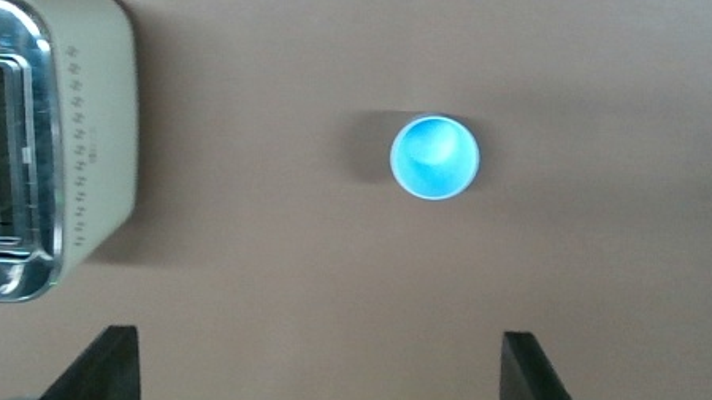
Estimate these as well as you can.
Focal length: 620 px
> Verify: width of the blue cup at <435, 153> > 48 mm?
Yes.
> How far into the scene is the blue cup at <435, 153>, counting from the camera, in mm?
631 mm.
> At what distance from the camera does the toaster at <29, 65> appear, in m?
0.453 m.
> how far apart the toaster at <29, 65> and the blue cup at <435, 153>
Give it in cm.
37.5 cm.
